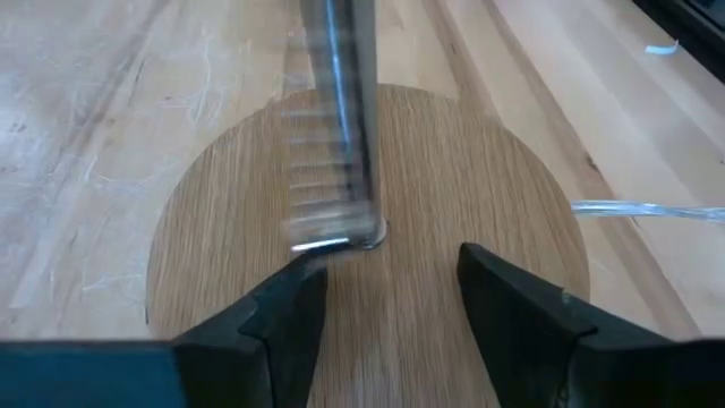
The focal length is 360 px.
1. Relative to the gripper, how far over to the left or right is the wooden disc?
1.1 inches right.
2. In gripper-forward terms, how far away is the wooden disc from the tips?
1.3 inches.
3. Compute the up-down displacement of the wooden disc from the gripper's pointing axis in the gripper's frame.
0.5 inches up.
